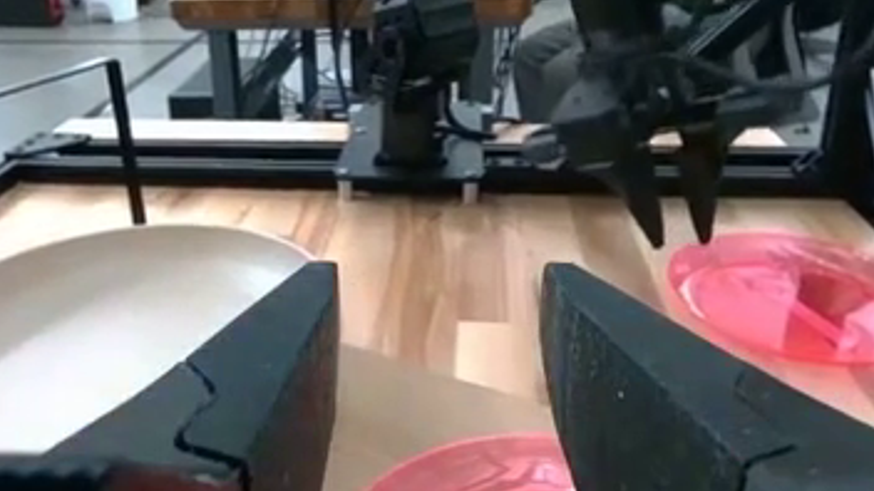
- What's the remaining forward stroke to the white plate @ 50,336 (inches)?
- 9.7 inches
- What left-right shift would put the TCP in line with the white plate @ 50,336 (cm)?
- 17.3 centimeters left
